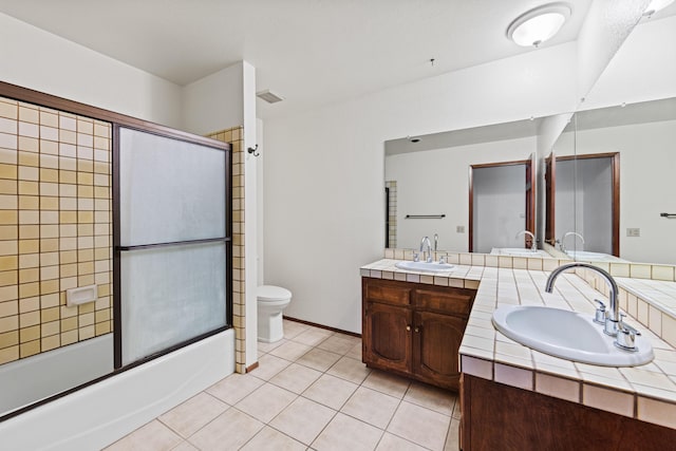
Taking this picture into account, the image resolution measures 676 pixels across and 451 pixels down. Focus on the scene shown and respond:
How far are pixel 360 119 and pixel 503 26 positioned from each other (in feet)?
4.37

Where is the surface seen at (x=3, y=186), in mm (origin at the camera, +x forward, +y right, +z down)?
(1703, -1999, -234)

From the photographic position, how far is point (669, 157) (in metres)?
1.05

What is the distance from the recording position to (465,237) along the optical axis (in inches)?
94.6

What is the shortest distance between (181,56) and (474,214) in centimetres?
262

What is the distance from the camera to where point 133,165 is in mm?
1684

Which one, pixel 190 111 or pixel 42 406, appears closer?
pixel 42 406

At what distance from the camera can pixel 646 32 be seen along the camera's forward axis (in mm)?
1089

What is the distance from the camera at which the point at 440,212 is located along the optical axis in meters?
2.50

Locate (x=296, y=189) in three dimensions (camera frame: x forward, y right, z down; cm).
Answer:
(329, -48, -41)

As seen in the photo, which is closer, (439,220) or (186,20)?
(186,20)

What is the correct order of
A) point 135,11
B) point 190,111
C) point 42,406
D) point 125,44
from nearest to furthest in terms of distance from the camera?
point 42,406, point 135,11, point 125,44, point 190,111

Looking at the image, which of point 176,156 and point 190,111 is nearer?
point 176,156

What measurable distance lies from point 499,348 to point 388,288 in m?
1.23

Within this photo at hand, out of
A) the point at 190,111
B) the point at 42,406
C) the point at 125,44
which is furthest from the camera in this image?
the point at 190,111

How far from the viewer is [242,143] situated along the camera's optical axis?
7.18ft

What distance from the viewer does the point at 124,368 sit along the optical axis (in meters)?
1.62

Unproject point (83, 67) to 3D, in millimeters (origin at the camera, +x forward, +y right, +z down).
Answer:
(2039, -1819, -1134)

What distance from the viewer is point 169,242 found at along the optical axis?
1.86 m

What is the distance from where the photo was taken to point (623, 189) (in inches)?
49.4

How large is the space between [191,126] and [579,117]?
2.90 m

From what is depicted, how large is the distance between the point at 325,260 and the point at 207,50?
2.11 metres

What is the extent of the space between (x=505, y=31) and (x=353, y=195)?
5.56 feet
